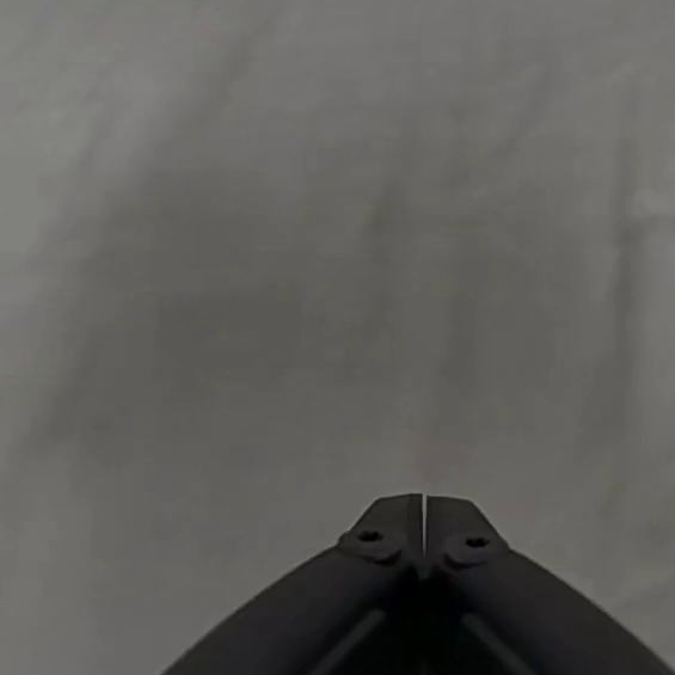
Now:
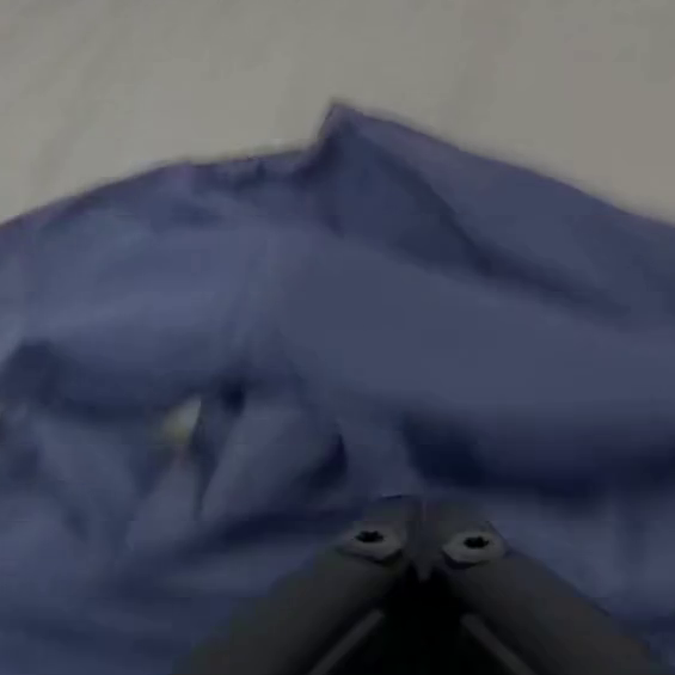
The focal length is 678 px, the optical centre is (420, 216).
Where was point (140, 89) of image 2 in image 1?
out of view
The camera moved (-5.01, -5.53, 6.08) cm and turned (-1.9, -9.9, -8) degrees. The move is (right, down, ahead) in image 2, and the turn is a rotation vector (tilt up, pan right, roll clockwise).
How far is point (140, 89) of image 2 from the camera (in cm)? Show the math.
Same point in image 1: out of view, so can't triangulate
Depth by eye ≈ 40.6 cm
